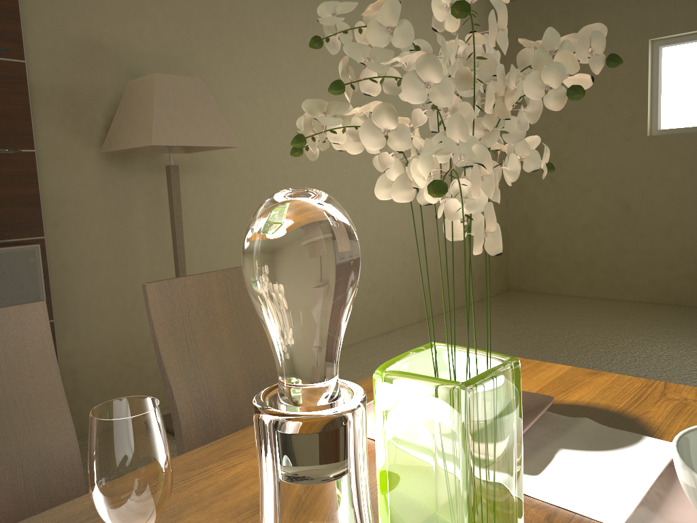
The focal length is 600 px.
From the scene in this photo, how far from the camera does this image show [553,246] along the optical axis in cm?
617

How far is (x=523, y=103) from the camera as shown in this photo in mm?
6190

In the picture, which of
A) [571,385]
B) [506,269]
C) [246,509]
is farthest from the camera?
[506,269]

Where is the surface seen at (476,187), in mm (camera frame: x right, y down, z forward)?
(98, -57, 462)

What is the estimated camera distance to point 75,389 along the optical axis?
306 cm

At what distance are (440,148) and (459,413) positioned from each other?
24cm

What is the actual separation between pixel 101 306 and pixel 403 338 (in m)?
2.41

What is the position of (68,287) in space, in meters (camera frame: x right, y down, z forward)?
(-1.40, 0.13, 3.01)

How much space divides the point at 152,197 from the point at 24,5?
1.08 metres

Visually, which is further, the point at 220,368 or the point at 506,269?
the point at 506,269

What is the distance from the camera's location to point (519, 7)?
20.0ft

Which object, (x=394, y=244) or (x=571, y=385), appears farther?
(x=394, y=244)

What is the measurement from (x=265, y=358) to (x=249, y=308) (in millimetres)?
142

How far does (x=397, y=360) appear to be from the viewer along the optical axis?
628 mm

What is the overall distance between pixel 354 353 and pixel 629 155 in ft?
10.7

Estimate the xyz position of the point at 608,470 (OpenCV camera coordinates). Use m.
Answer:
(0.38, 0.30, 0.88)

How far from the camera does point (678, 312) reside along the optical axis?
5221 mm

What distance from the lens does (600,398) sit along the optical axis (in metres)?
1.17

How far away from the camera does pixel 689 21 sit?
5.12 m

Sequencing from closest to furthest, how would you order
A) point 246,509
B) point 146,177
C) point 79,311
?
point 246,509 → point 79,311 → point 146,177

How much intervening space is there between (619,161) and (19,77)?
16.3 ft

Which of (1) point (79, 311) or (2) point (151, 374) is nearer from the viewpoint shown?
(1) point (79, 311)

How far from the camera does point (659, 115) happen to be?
5.49m
